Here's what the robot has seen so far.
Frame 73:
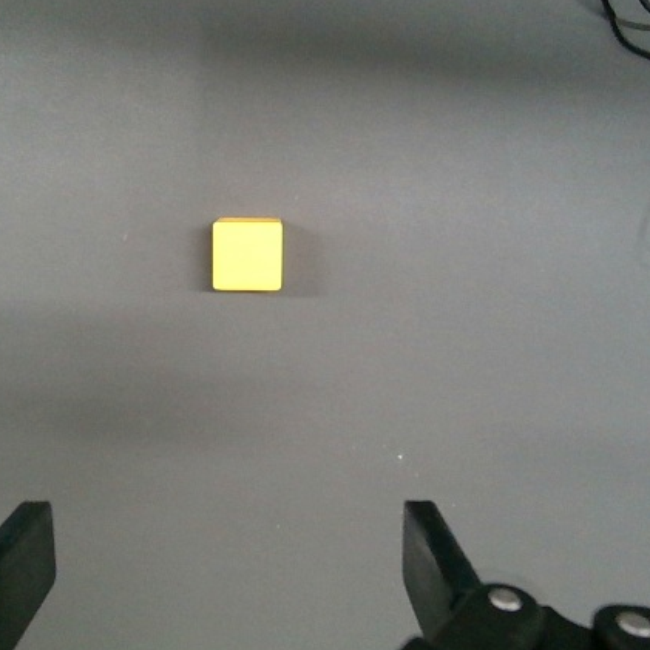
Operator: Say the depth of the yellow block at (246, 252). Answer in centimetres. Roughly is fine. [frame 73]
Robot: Roughly 43 cm
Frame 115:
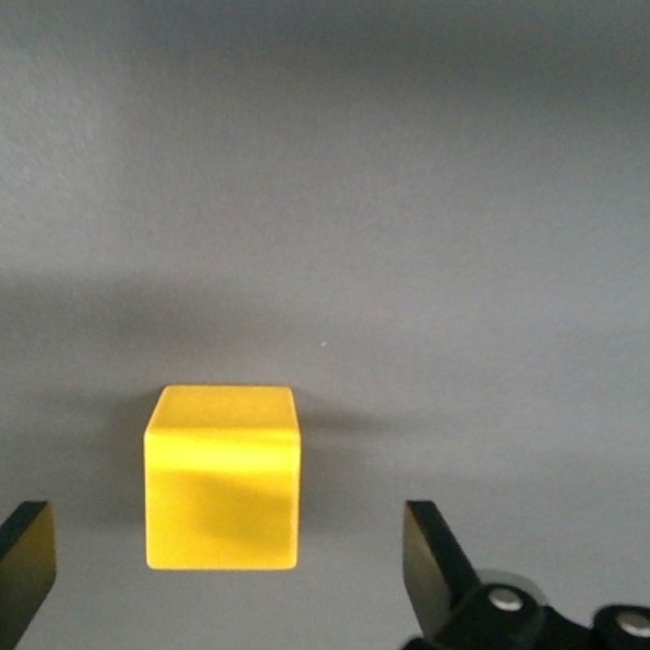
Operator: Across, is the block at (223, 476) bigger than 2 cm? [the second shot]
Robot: Yes
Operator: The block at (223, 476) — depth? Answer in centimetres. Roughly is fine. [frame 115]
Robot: Roughly 19 cm
